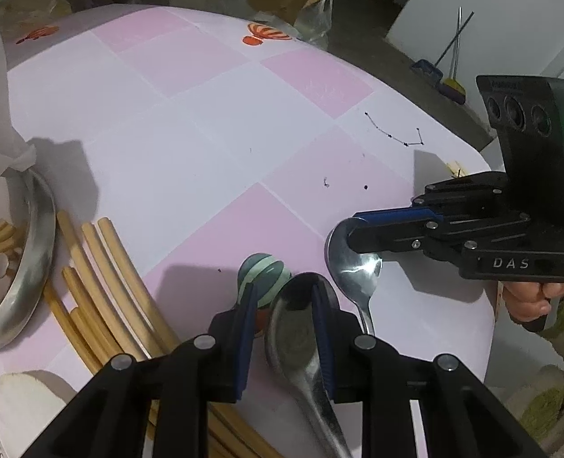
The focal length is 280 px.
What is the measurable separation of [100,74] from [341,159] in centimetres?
22.0

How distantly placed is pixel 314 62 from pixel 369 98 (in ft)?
0.241

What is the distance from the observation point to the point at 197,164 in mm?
164

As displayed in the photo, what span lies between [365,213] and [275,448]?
0.480 ft

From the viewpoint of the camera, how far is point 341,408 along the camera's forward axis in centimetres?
12.5

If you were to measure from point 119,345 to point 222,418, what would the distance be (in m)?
0.059

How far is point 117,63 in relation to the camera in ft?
0.595

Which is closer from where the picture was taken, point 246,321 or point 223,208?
point 246,321

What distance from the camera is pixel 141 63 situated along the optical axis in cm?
18.9

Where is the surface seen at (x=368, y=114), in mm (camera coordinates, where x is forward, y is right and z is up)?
(246, 85, 112)

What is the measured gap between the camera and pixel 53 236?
111 mm

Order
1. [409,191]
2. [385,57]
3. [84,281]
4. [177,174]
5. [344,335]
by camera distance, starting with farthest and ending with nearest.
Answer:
[385,57], [409,191], [177,174], [84,281], [344,335]

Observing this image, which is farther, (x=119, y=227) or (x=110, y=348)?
(x=119, y=227)

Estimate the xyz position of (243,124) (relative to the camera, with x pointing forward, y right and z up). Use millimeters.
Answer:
(189, -28, 76)

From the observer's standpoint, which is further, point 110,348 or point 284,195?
point 284,195

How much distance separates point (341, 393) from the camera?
67 millimetres

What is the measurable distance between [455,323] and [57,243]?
26.7cm

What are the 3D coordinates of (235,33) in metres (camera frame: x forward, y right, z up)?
(0.249, -0.053, 0.219)

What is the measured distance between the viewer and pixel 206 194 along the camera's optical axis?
6.18 inches

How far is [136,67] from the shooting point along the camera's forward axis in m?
0.185

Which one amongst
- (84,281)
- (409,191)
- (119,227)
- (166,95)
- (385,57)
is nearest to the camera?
(84,281)

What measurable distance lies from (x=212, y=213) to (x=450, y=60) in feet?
8.282

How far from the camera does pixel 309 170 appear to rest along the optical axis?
189 mm
